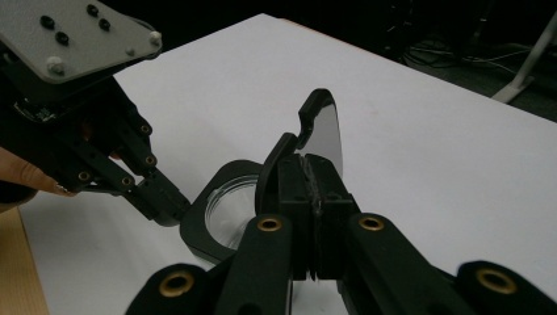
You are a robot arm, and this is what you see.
1. What's the camera's distance to the spot at (264, 158)? (Unit: mm) Tell me briefly.
The depth of the spot at (264, 158) is 320 millimetres.
2. how far away is the spot at (132, 167) from the camera in this shot
(Unit: mm) Use a full sentence.
From the lens, the spot at (132, 167) is about 191 millimetres away.
3. What's the as-the-crow-flies distance from the spot at (524, 255) to the spot at (243, 57)? (Unit: mm) Use a full sentence.
In the real scene, the spot at (524, 255) and the spot at (243, 57) are separated by 432 millimetres, point to point.
4. which one is more distant the spot at (524, 255) or the spot at (63, 32)
Use a full sentence.
Out of the spot at (524, 255) and the spot at (63, 32), the one further from the camera is the spot at (524, 255).
5. Looking at this photo, what's the depth of the spot at (510, 151)? (Unit: mm) Use a full sentence.
Relative to the camera, the spot at (510, 151) sits at a depth of 310 millimetres.
6. Along the viewing direction, how far away is the spot at (288, 177)? (Unit: mm) Use a full sentence.
The estimated depth of the spot at (288, 177) from the camera is 93 millimetres.
7. Tell me how far into the scene the spot at (243, 57) sits, measured from the camera. (Unit: mm) Use a full sentence.
The spot at (243, 57) has a depth from the camera of 474 millimetres.
8. What distance is there between the spot at (264, 158) and the spot at (132, 167)? (Unit: mm) Use a full sentence.
In the real scene, the spot at (264, 158) and the spot at (132, 167) are separated by 154 millimetres, point to point.
